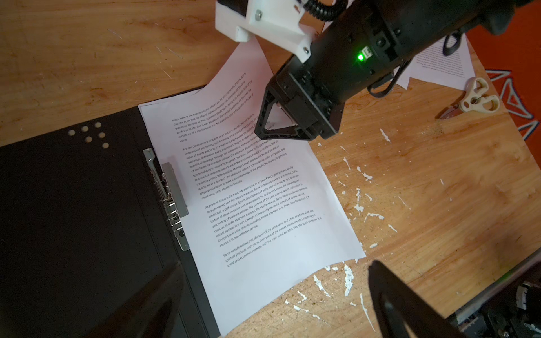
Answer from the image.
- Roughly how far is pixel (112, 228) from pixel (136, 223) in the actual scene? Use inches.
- Close to 1 in.
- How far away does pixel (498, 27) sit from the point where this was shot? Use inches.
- Depth: 4 in.
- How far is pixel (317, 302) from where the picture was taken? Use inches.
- Roughly 10 in.
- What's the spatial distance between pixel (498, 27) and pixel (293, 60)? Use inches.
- My estimate is 5 in.
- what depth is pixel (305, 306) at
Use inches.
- 10 in or so.
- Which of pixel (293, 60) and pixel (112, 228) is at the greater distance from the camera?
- Farther: pixel (112, 228)
